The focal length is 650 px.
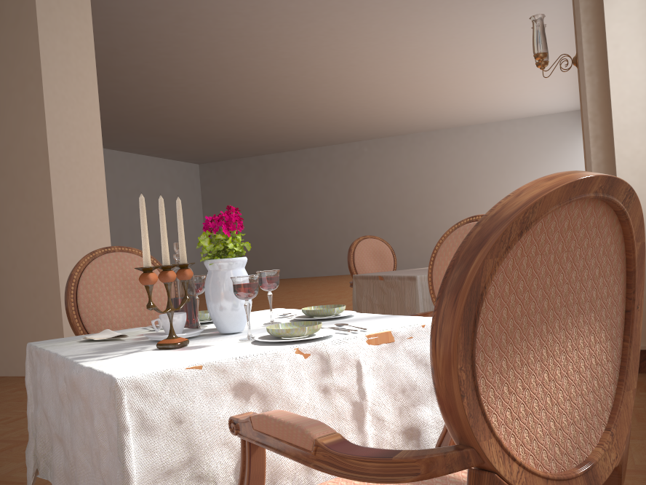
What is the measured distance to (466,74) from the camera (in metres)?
12.6

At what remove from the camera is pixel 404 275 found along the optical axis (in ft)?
11.6

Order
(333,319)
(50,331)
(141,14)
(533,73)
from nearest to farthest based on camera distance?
(333,319)
(50,331)
(141,14)
(533,73)

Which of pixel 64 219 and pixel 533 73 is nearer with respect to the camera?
pixel 64 219

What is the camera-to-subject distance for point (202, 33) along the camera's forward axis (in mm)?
9112

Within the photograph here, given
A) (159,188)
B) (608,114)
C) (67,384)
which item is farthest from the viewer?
(159,188)

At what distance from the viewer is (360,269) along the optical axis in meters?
4.65

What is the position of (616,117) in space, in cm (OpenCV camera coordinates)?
(168, -72, 373)

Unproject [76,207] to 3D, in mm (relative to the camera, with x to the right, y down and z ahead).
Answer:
(-2078, -297, 5437)

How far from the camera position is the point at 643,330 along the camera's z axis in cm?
369

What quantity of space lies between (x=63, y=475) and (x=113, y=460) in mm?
400

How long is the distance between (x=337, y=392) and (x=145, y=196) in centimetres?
1836

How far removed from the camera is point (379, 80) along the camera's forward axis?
1251 centimetres

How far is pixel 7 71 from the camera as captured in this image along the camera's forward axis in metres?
5.33

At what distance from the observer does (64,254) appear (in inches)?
207

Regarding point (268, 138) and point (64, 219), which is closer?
point (64, 219)

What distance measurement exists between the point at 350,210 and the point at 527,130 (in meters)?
5.55

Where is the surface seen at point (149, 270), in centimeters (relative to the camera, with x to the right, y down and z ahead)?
(-35, 6, 128)

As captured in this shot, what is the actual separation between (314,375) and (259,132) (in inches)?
631

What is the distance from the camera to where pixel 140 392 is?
106 centimetres

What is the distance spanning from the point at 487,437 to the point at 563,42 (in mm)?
11537

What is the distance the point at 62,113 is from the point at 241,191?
619 inches

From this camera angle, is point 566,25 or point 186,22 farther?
point 566,25
